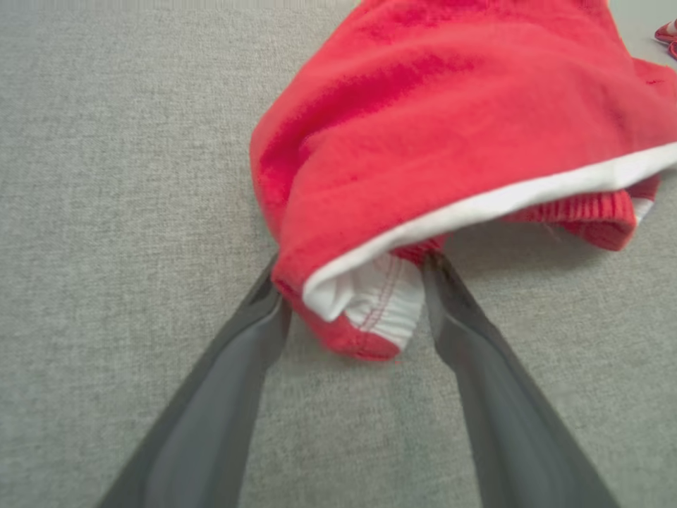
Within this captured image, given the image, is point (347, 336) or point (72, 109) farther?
point (72, 109)

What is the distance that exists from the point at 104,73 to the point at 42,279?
0.355ft

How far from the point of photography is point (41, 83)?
0.151 m

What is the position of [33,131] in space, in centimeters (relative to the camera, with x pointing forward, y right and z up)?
(13.6, -12.3, 4.9)

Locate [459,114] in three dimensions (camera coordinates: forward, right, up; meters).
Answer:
(0.086, 0.031, 0.036)

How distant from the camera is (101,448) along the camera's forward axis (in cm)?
9.3

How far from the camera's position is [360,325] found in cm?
9.6

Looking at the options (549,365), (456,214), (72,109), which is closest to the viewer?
(456,214)

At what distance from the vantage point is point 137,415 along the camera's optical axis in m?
0.098

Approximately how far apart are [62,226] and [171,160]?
44 millimetres

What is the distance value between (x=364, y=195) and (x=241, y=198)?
2.73 inches

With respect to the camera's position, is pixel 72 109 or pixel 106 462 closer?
pixel 106 462

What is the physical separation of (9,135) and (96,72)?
50 mm

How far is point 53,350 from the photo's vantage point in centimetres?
10.1

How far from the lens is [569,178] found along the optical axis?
3.55 inches

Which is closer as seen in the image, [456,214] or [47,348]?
[456,214]

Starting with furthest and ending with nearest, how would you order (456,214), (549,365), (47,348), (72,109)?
1. (72,109)
2. (549,365)
3. (47,348)
4. (456,214)

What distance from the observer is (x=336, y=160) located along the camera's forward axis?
8.7cm

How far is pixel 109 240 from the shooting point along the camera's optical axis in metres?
0.118

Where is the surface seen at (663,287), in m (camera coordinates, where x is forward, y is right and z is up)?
(0.150, 0.150, -0.016)

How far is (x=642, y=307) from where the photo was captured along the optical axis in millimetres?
143

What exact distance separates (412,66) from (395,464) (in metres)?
0.116

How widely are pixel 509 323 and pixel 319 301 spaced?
8.5 cm
